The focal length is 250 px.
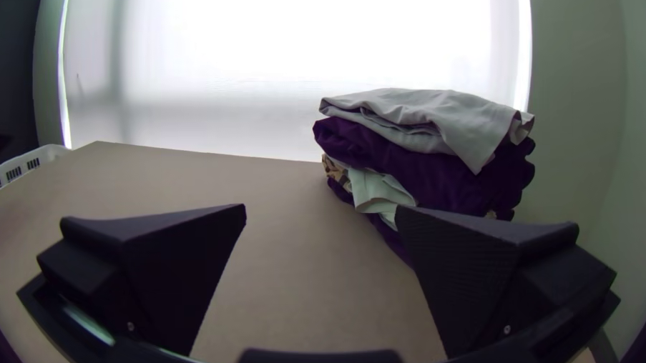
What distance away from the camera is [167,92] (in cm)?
62.0

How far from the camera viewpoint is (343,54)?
554mm

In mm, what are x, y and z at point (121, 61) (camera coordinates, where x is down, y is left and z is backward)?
(-393, 721, -572)

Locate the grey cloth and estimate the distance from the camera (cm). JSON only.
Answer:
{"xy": [421, 116], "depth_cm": 24.7}

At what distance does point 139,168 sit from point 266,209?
370mm

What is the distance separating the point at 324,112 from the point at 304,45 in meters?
0.28

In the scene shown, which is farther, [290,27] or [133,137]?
[133,137]

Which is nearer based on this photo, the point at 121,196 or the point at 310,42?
the point at 121,196

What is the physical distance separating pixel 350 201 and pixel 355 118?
0.14m

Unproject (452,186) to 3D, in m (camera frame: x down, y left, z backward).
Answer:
(0.009, -0.132, -0.228)

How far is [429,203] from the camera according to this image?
0.866 feet

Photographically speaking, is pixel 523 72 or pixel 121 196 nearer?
pixel 121 196

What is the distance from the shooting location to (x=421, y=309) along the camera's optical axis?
21.1 centimetres

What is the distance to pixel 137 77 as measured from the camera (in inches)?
23.62

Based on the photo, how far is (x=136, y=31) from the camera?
52.6cm

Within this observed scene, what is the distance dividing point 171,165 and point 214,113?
0.704 ft

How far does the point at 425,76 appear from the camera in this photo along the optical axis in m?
0.56

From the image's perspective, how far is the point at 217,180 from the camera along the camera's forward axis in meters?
0.46
